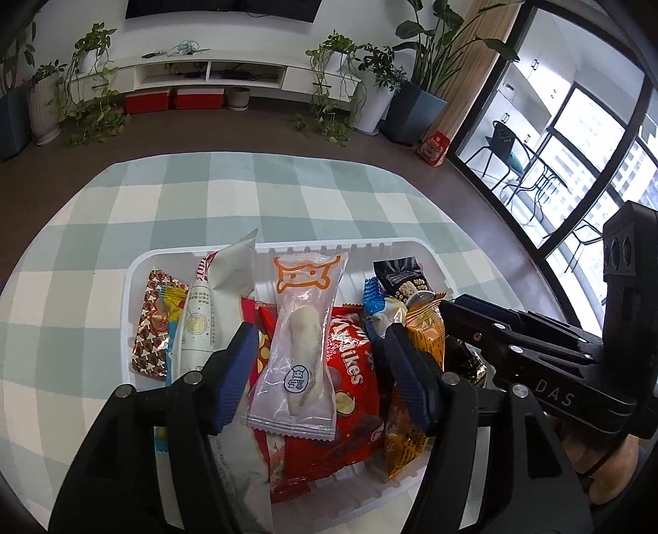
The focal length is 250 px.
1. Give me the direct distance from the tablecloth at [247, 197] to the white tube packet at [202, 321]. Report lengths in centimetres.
17.5 centimetres
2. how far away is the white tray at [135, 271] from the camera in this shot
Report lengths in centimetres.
13.8 centimetres
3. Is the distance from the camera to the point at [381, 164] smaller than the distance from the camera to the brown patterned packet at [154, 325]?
no
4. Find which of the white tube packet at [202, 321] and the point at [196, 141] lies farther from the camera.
the point at [196, 141]
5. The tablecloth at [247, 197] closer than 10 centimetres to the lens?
no
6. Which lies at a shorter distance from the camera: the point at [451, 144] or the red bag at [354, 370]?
the red bag at [354, 370]
